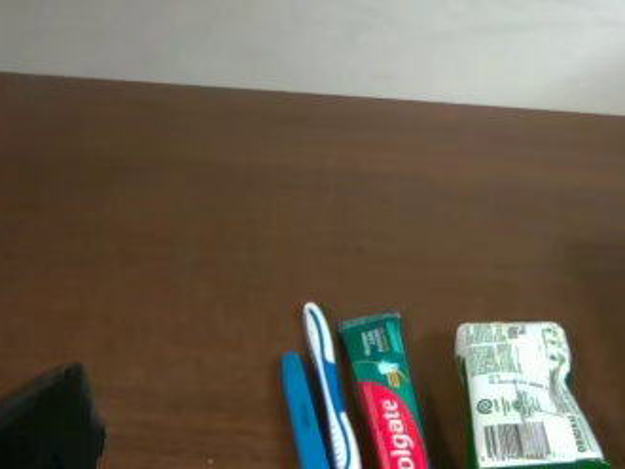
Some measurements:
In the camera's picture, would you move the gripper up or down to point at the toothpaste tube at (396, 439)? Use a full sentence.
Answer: In the camera picture, the jaws need to travel toward the toothpaste tube at (396, 439) by going down.
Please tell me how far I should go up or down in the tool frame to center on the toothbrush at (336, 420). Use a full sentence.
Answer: In tool coordinates, the vertical delta from the gripper's pointing axis to the toothbrush at (336, 420) is 15.0 cm down.
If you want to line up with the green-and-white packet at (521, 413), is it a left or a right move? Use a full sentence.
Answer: In the photo, the green-and-white packet at (521, 413) is found to the right of the gripper.
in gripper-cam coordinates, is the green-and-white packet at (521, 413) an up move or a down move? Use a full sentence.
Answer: To point right at the green-and-white packet at (521, 413), the image-frame shift for the gripper is down.
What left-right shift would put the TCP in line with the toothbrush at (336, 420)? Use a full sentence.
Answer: The side offset from the fingertips to the toothbrush at (336, 420) works out to 2.9 cm left.
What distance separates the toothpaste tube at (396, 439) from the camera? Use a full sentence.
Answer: Looking through the camera, the toothpaste tube at (396, 439) is about 26.4 cm away.
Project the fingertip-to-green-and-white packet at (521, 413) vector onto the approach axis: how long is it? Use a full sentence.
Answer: The axial distance from the jaws to the green-and-white packet at (521, 413) is 12.0 cm.
